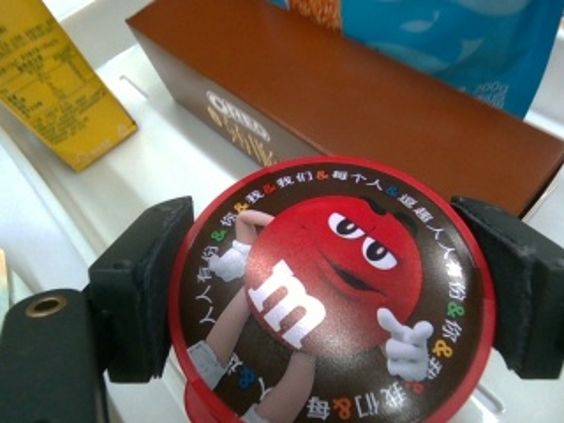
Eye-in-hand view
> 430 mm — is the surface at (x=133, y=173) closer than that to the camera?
yep
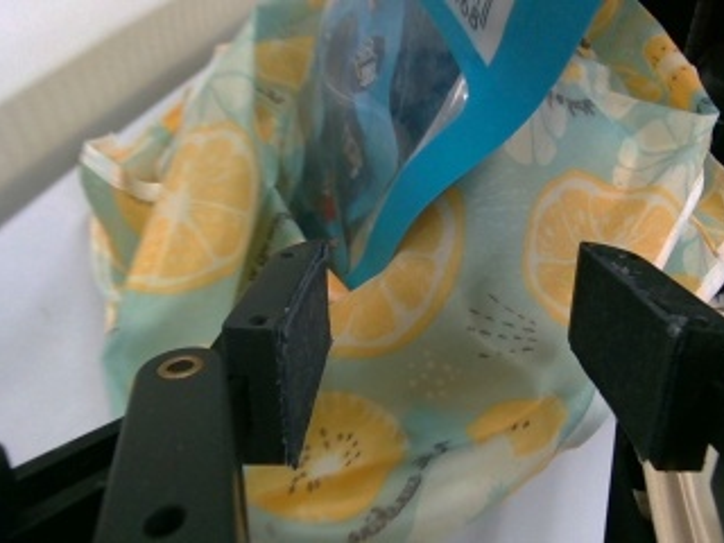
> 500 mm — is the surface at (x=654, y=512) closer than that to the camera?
yep
